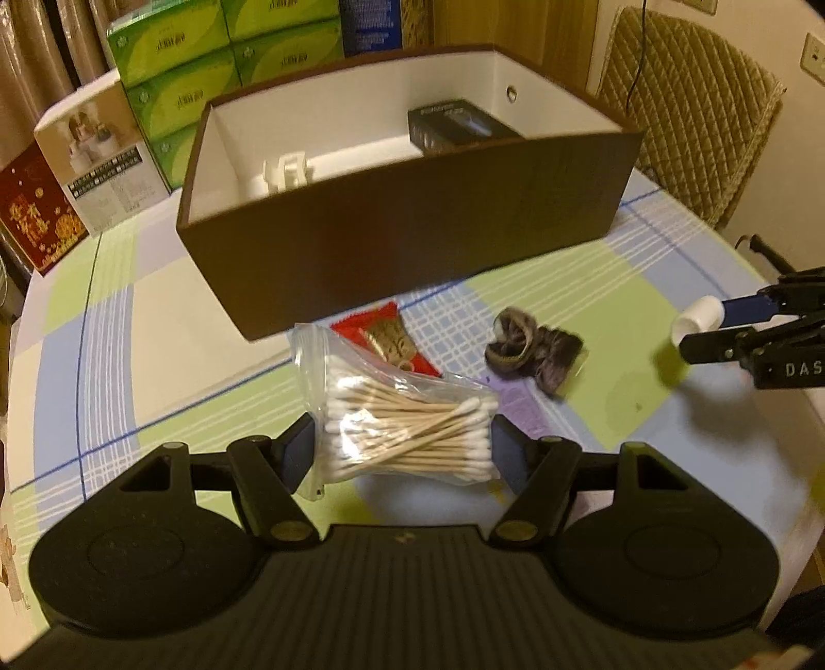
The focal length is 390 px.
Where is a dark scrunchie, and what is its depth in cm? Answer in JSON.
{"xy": [531, 351], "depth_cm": 22.5}
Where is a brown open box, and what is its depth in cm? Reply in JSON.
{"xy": [412, 241], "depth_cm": 26.3}
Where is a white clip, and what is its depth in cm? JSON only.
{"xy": [286, 172], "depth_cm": 39.7}
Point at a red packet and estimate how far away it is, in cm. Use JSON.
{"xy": [391, 339], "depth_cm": 25.8}
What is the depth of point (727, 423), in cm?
21.9
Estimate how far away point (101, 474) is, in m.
0.223
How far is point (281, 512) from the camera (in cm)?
6.6
